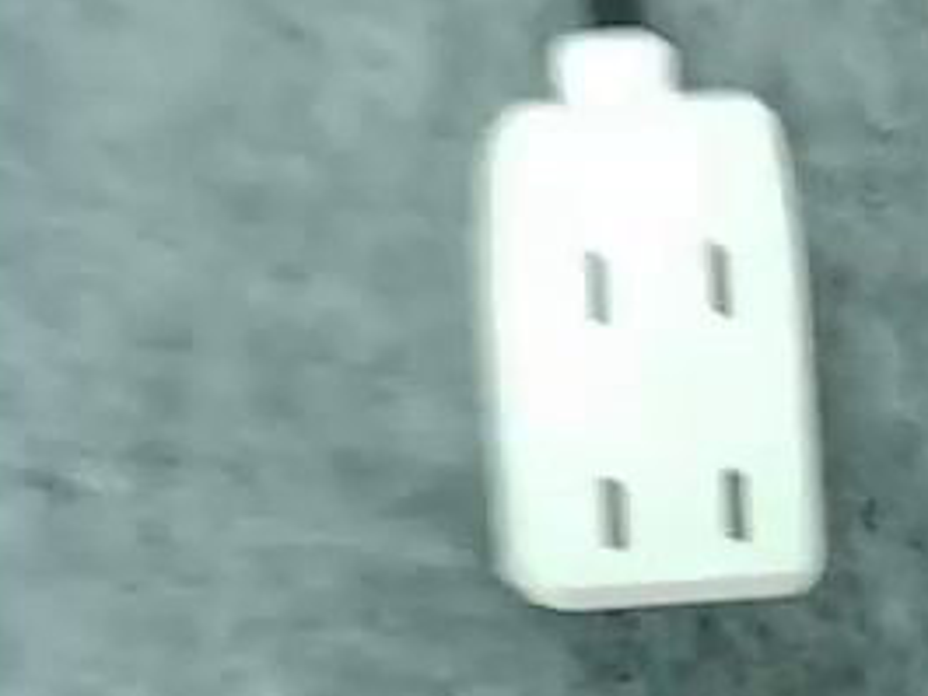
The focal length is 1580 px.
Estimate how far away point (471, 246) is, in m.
0.17
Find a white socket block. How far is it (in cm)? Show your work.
Pixel: (649, 358)
Edge pixels: (628, 33), (662, 602)
Apparent size = √((662 - 628)² + (602 - 33)²) = 570 px
True size ≈ 5.8 cm
Distance from the camera = focal length × true size / apparent size = 1580 × 5.8 / 570 = 16.1 cm
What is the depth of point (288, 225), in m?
0.17
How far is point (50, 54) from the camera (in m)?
0.17
